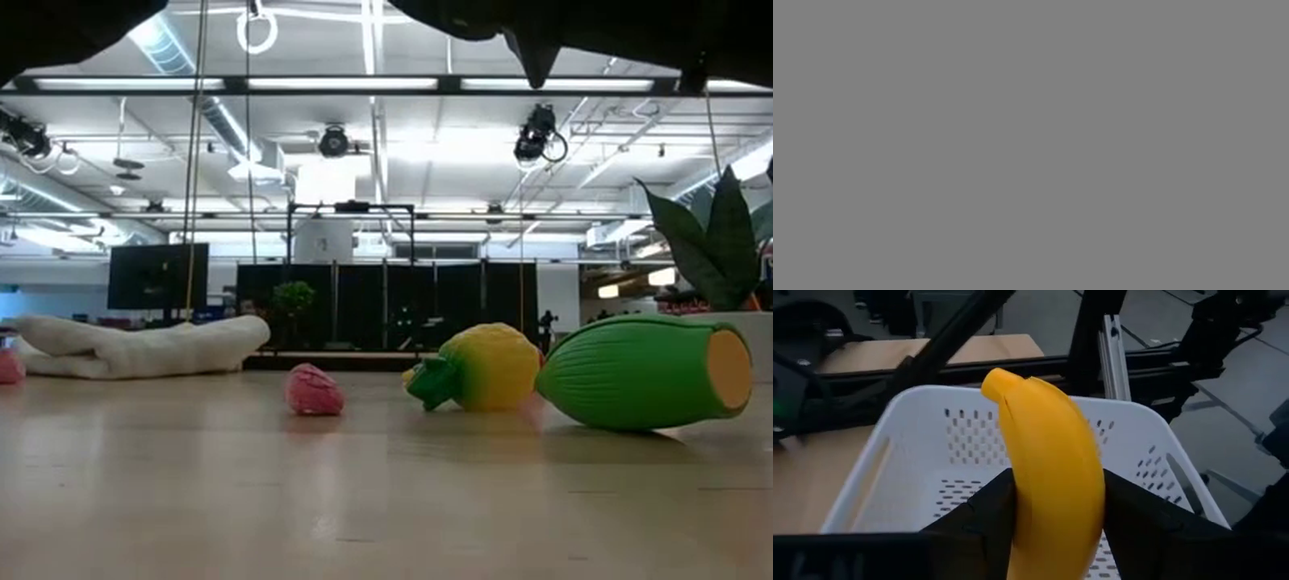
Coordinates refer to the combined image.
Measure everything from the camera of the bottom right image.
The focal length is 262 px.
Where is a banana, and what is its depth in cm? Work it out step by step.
Pixel: (1051, 467)
Endpoints: (1014, 477), (1101, 465)
Size in the image = √((1101 - 1014)² + (477 - 465)²) = 88 px
Real size ≈ 3.0 cm
Depth = focal length · real size / size in the image = 262 · 3.0 / 88 = 8.9 cm
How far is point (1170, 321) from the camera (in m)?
2.650
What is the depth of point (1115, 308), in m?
0.268
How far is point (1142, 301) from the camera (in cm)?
300.2
